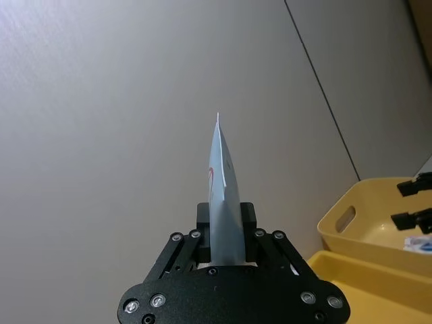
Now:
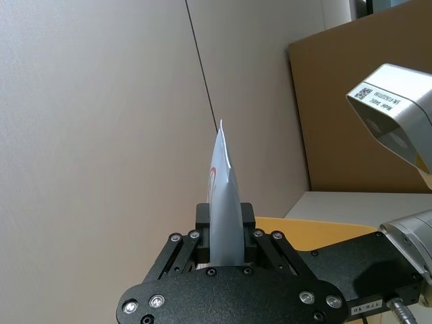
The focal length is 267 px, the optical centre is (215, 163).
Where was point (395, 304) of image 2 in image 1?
out of view
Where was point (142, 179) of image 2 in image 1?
[263, 157]
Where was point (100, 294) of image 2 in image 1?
hidden
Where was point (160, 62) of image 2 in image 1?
[261, 48]
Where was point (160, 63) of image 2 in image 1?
[261, 48]
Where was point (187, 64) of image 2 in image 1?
[287, 40]
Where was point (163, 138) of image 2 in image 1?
[275, 118]
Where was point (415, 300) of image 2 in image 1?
out of view
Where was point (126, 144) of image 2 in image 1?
[246, 130]
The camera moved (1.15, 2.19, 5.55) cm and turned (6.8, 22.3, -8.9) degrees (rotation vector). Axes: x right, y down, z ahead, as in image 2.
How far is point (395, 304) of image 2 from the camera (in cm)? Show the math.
Same point in image 1: out of view, so can't triangulate
Depth ≈ 16.4 cm
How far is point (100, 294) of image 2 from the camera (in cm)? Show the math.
Same point in image 1: hidden, so can't triangulate
Depth ≈ 36.3 cm
